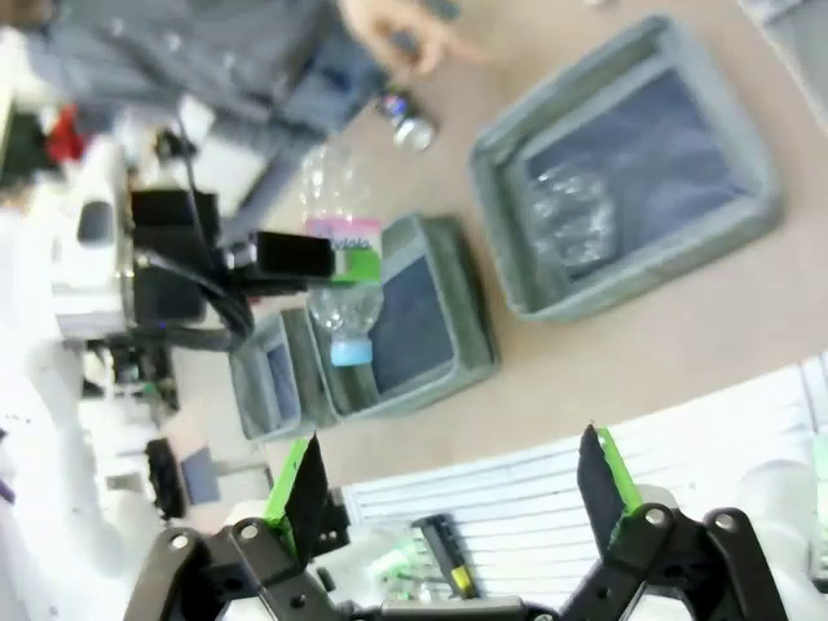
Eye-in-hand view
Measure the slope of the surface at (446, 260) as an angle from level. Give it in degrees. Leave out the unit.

89

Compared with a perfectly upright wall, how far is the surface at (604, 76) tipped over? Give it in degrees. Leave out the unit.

7

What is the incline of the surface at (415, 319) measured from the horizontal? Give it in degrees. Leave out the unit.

0

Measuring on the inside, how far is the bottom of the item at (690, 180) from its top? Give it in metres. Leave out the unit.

0.075

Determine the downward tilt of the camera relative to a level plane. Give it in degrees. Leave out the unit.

43

